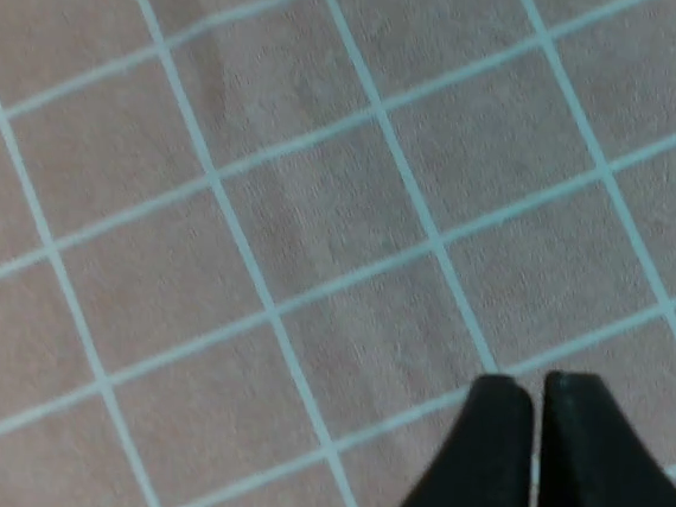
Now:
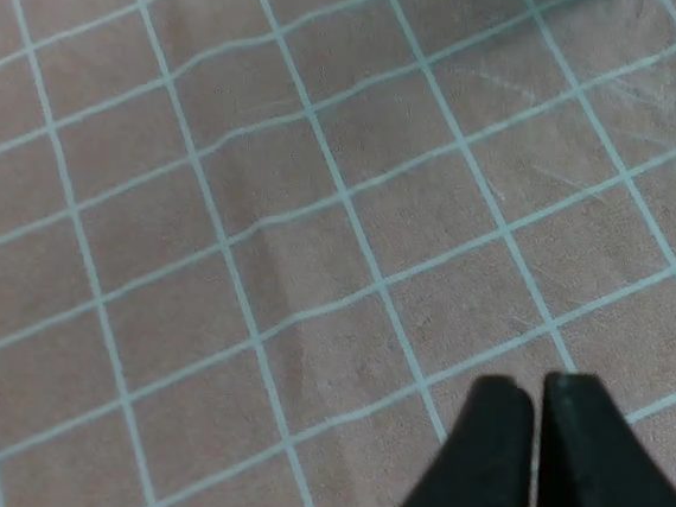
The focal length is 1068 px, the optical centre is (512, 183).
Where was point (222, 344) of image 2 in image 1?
[121, 59]
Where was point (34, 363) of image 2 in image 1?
out of view
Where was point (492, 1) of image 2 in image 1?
out of view
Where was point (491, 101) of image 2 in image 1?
out of view
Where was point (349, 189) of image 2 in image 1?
out of view
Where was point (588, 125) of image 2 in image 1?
out of view
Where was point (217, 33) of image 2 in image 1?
out of view
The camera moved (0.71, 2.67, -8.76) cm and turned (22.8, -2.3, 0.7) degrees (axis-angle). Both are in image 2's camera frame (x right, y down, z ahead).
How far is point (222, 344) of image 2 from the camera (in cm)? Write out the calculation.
In image 1: (121, 59)
Lens distortion: small
With the camera's turn undone = (121, 59) rotated by (-22.8, 2.3, -0.7) degrees = (158, 496)
Parallax in y = 496 - 344 = 152 px
Pixels from centre = 496 - 183 = 313 px
Depth = (focal length * move down - pixels from centre * move ahead) / parallax = (1068 * 2.67 - 313 * (-8.76)) / 152 = (2851.56 - (-2741.88)) / 152 = 5593.44 / 152 = 36.8 cm
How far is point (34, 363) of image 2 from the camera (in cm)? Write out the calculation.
In image 1: out of view, so can't triangulate
Depth by eye: about 37.2 cm
